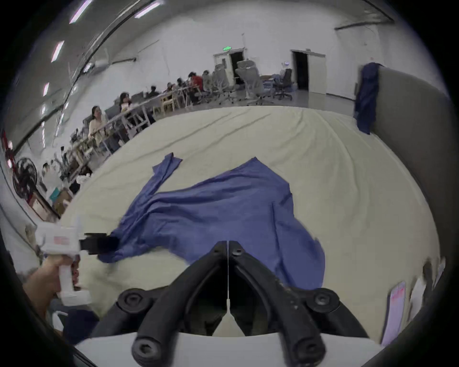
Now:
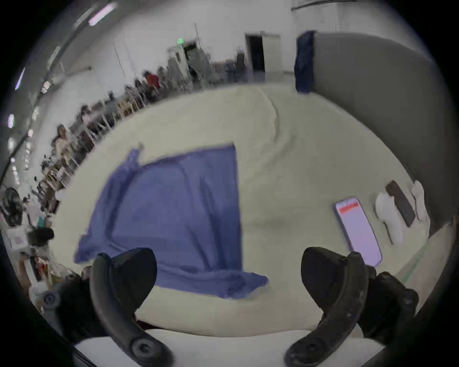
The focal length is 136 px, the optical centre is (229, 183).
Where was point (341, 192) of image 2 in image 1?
[397, 274]
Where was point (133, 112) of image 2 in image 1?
[174, 109]
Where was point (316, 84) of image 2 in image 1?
[378, 126]
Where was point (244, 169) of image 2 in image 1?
[331, 244]
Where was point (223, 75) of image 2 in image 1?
[270, 90]
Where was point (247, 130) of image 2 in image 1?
[327, 181]
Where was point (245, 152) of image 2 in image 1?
[330, 216]
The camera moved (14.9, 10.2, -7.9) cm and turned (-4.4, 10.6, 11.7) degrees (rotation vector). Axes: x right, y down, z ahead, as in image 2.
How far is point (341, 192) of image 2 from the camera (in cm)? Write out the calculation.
In image 1: (397, 274)
Lens distortion: too large to triangulate
Depth by eye ≈ 24.4 cm
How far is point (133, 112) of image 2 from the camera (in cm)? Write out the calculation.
In image 1: (174, 109)
Lens distortion: too large to triangulate
Depth by eye ≈ 377.3 cm
